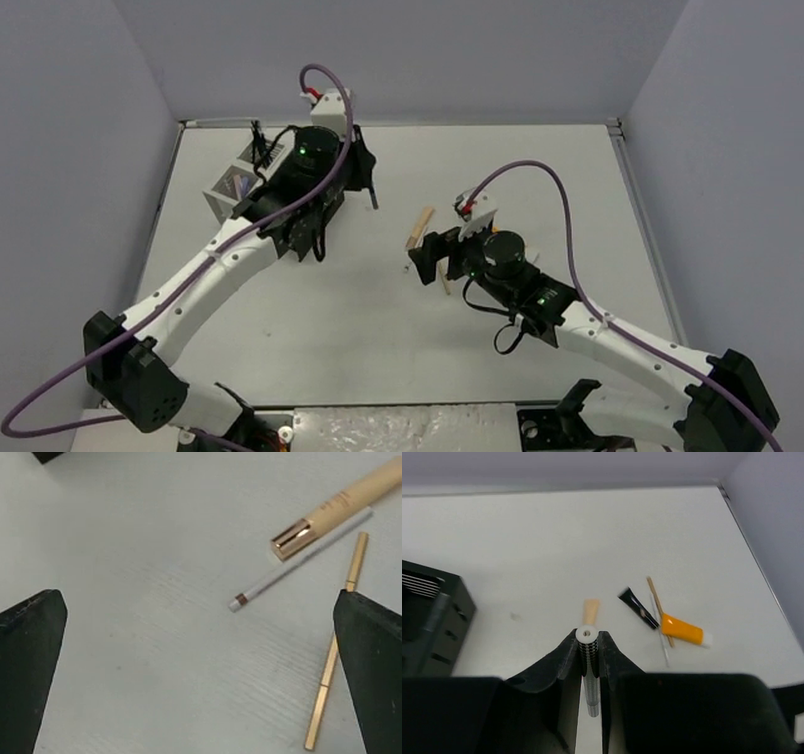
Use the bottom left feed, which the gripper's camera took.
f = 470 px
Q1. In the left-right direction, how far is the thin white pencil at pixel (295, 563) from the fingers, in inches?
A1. Right by 2.8 inches.

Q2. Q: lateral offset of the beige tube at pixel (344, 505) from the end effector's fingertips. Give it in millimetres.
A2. Right by 105 millimetres.

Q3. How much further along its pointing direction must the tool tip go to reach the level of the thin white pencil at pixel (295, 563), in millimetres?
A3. 124 millimetres.

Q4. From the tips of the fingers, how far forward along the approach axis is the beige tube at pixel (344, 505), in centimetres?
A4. 15.6 centimetres.

